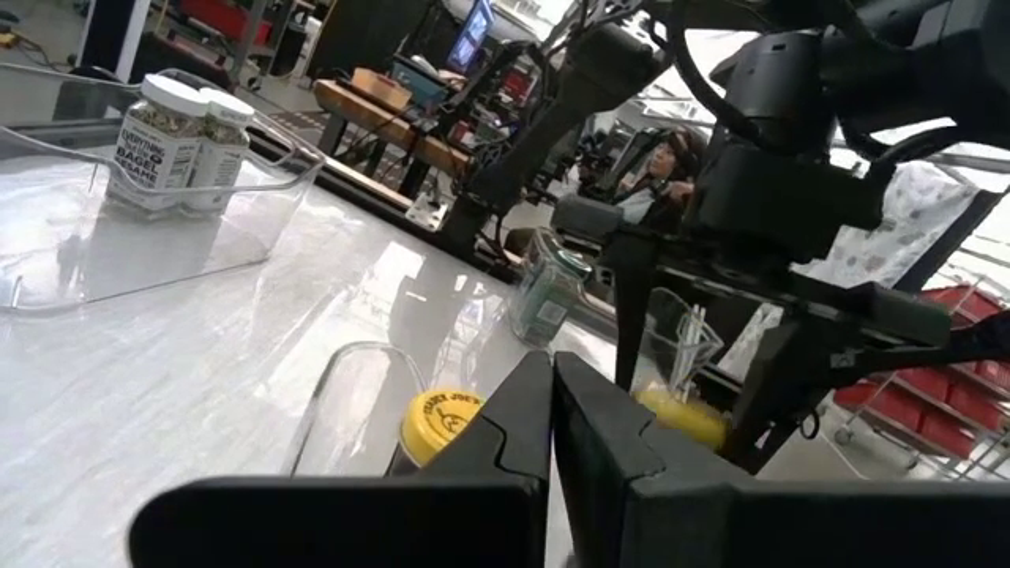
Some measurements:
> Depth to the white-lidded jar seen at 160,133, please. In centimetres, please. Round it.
40 centimetres
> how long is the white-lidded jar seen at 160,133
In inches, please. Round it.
4 inches
